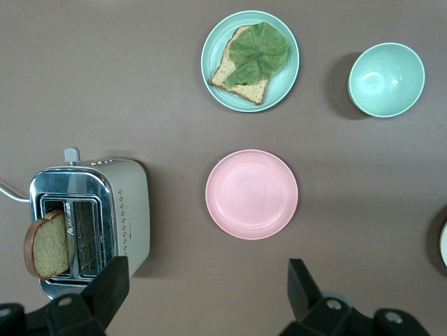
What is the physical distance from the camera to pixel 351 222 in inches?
23.32

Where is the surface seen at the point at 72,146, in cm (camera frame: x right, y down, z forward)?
(-35.6, -5.7, 62.7)

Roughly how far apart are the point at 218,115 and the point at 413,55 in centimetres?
38.6

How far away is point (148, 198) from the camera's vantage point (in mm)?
606

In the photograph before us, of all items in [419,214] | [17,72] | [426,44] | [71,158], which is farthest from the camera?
[17,72]

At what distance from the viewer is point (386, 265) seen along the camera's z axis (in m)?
0.596

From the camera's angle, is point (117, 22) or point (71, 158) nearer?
point (71, 158)

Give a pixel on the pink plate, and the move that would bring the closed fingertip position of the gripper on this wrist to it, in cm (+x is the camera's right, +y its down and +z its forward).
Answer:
(251, 193), offset (6.8, -1.1, 44.1)

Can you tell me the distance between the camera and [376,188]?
0.578 meters

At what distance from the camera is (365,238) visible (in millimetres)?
593

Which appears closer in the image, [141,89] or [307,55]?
[307,55]

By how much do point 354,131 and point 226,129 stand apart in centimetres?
27.1

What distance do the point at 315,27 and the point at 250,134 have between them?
253 millimetres

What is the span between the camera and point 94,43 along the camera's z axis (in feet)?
1.945

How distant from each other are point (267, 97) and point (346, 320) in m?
0.515

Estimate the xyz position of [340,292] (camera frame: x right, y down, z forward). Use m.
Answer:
(0.262, 0.276, 0.613)

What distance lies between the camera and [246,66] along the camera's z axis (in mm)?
537

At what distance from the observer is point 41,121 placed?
0.626 meters
